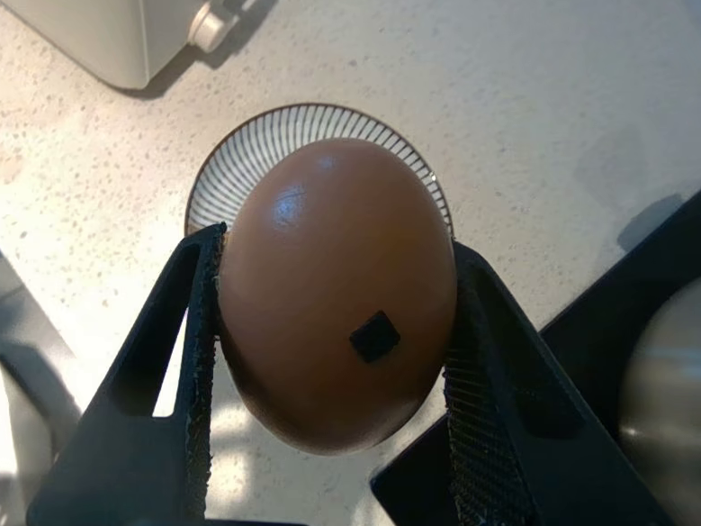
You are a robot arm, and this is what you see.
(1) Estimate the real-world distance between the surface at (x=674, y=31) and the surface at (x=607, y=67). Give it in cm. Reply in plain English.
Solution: Best guess: 9.0 cm.
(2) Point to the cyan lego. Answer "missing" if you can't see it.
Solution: missing
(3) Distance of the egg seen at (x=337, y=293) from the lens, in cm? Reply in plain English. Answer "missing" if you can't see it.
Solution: Looks like 9.7 cm.
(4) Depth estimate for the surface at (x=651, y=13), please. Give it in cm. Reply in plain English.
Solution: Roughly 55.4 cm.
